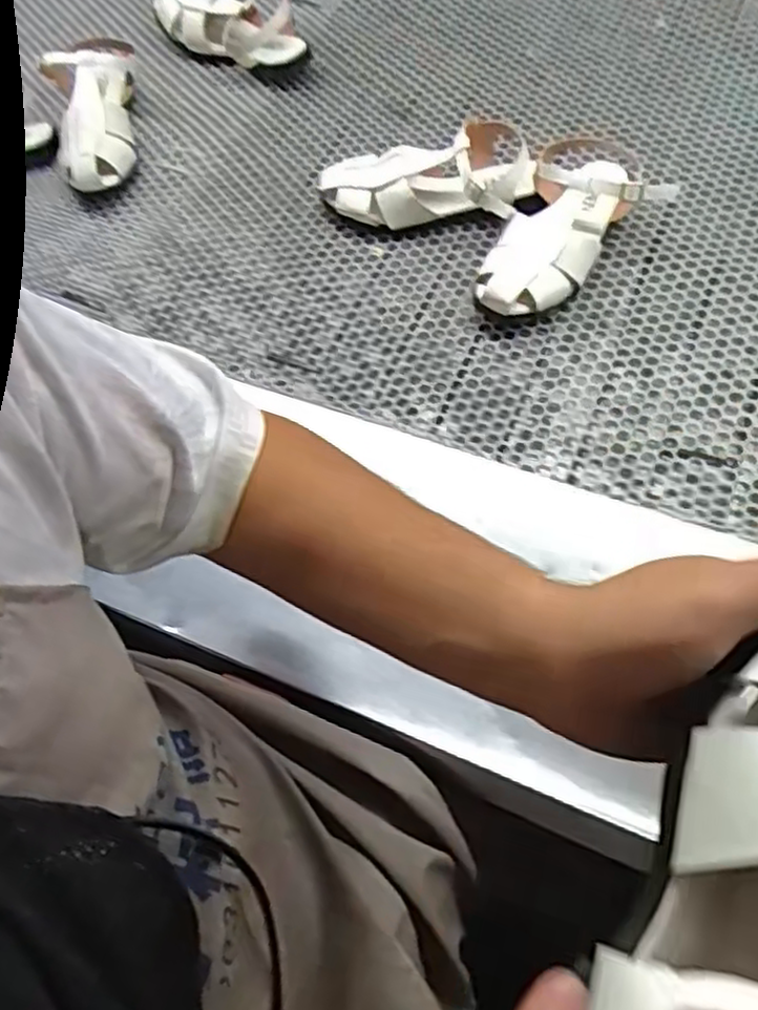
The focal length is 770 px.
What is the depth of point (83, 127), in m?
0.894
